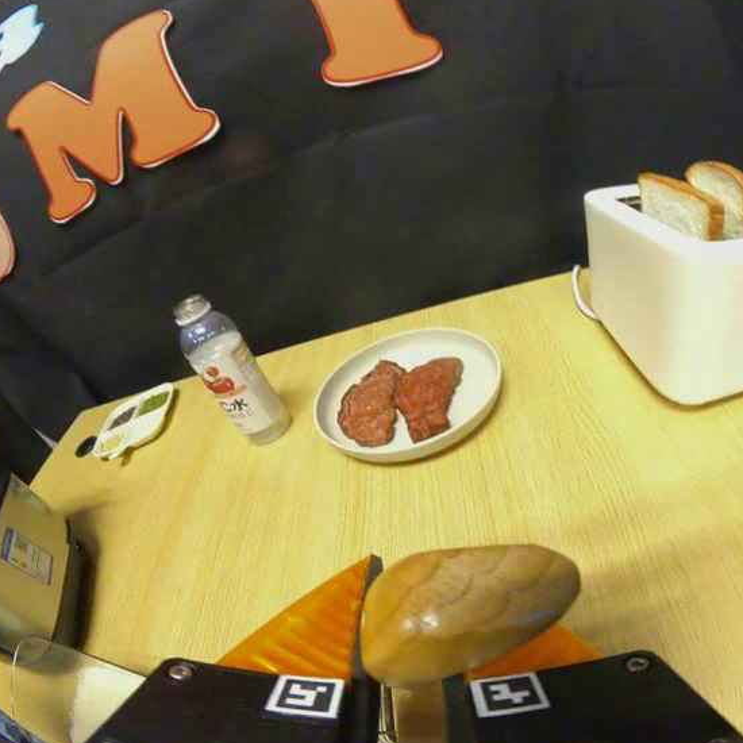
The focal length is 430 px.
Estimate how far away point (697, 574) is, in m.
0.192
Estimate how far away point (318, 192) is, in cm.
53.0
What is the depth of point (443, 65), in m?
0.416
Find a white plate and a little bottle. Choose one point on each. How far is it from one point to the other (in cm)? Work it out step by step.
White plate: at (414, 346), depth ≈ 49.3 cm
Little bottle: at (215, 350), depth ≈ 39.4 cm
Gap across the image ≈ 19.6 cm
Depth gap = 49.3 - 39.4 = 9.9 cm
Total distance = √(gap across the image² + depth gap²) = √(19.6² + 9.9²) = 22.0 cm
